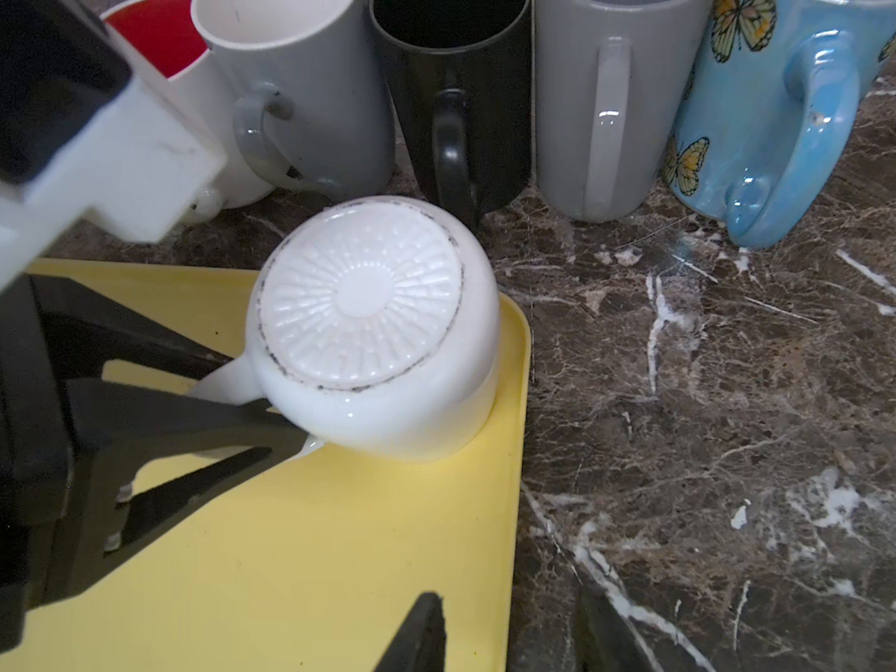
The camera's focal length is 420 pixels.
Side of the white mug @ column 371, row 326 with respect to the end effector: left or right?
Left.
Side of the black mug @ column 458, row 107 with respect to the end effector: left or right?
Left.
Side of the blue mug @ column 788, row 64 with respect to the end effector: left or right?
Right.
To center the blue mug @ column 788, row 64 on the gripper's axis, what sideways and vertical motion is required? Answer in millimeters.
It's 119mm right and 116mm up.
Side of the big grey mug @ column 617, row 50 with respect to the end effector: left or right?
Right.
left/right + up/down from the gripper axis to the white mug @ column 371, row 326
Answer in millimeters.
The gripper should go 45mm left and 36mm up.
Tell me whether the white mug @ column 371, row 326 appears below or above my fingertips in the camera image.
The white mug @ column 371, row 326 appears above the fingertips in the camera image.
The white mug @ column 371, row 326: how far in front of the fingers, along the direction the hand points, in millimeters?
72mm from the fingertips.
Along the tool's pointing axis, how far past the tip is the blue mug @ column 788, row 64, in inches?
It's 5.8in.
